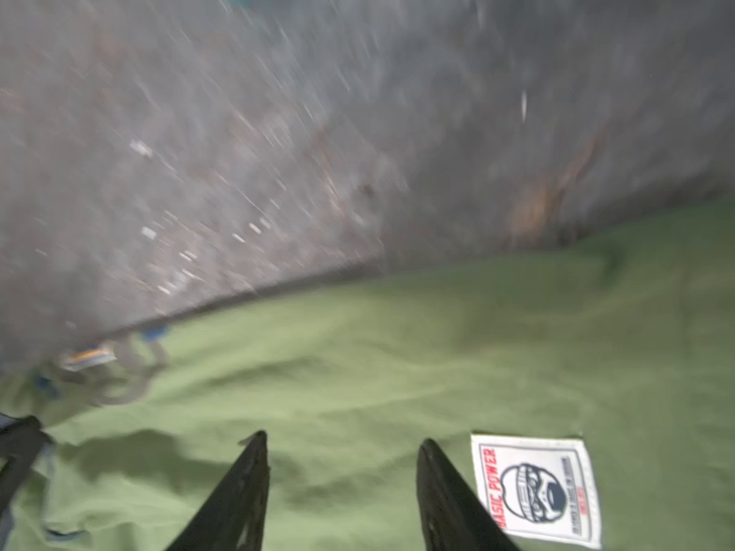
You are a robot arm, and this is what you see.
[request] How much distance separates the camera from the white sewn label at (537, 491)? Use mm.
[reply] 131mm
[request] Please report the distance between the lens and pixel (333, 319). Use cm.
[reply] 15.5cm
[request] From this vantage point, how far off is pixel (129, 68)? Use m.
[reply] 0.193m
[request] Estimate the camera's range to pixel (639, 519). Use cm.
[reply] 12.0cm
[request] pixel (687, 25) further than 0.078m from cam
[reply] Yes
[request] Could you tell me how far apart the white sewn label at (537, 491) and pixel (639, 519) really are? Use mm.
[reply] 32mm
